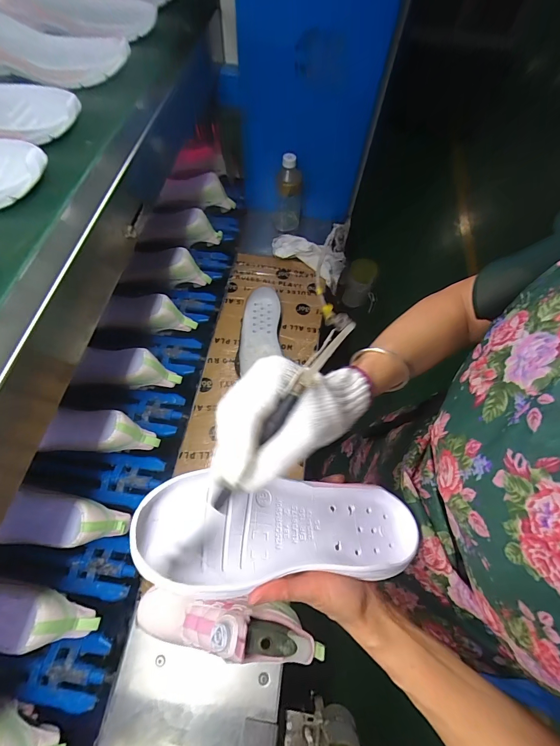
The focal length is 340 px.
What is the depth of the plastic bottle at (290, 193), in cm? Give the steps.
Opposite edges: (290, 152), (287, 232)
Physical size ≈ 18.7 cm
Apparent size = sqrt((290 - 287)^2 + (232 - 152)^2) = 80 px
Depth = focal length * physical size / apparent size = 340 * 18.7 / 80 = 79.5 cm
